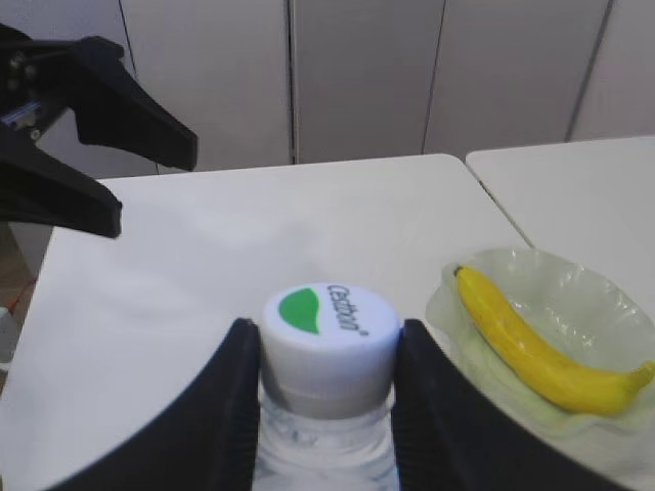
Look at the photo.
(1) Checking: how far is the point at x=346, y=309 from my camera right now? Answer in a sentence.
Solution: From the look of it, the point at x=346, y=309 is 11.2 centimetres from the camera.
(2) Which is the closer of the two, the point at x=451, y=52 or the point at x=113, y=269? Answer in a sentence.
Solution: Out of the point at x=451, y=52 and the point at x=113, y=269, closest to the camera is the point at x=113, y=269.
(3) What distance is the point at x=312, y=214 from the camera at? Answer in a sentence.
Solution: The depth of the point at x=312, y=214 is 71.6 centimetres.
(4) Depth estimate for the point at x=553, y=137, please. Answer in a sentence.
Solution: The distance between the camera and the point at x=553, y=137 comes out to 154.7 centimetres.
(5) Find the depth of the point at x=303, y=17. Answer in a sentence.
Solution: The distance between the lens and the point at x=303, y=17 is 119.6 centimetres.
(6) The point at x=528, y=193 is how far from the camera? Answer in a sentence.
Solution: The point at x=528, y=193 has a depth from the camera of 77.1 centimetres.
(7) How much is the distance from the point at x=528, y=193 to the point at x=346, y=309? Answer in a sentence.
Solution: The point at x=528, y=193 and the point at x=346, y=309 are 72.7 centimetres apart.
